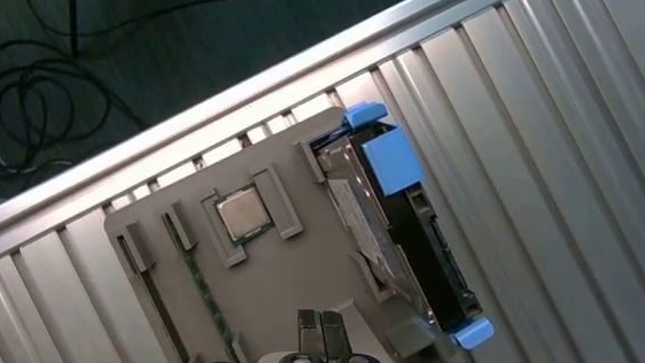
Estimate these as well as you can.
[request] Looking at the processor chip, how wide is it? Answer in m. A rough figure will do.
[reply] 0.03
